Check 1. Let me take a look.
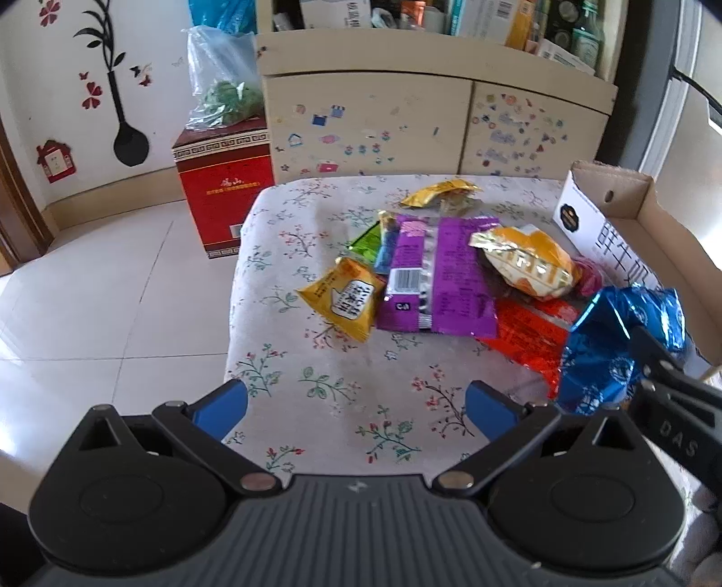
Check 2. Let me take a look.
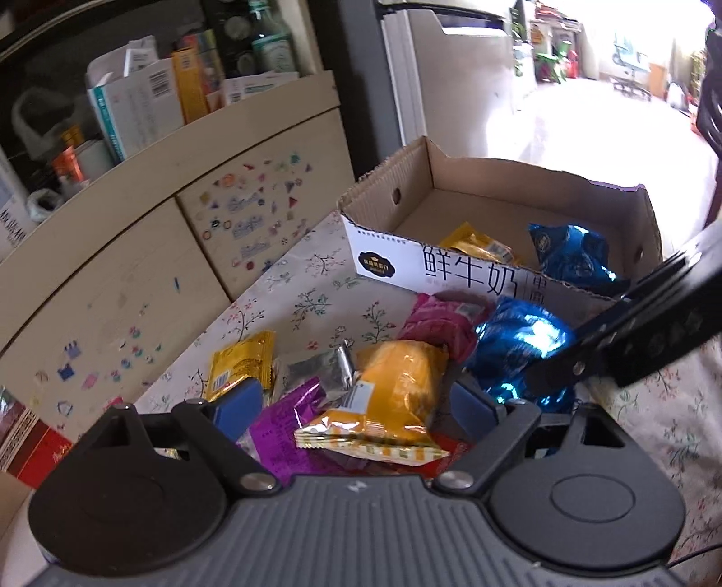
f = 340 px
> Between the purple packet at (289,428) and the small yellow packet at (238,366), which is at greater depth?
small yellow packet
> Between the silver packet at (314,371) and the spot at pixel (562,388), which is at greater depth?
silver packet at (314,371)
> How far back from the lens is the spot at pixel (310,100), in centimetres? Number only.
37.4
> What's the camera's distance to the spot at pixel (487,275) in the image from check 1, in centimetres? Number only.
23.8
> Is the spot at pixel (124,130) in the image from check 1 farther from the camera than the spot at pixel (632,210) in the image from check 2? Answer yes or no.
Yes.
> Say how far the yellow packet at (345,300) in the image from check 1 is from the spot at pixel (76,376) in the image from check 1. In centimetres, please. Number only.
66.2
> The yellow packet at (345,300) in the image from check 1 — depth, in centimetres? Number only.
26.8
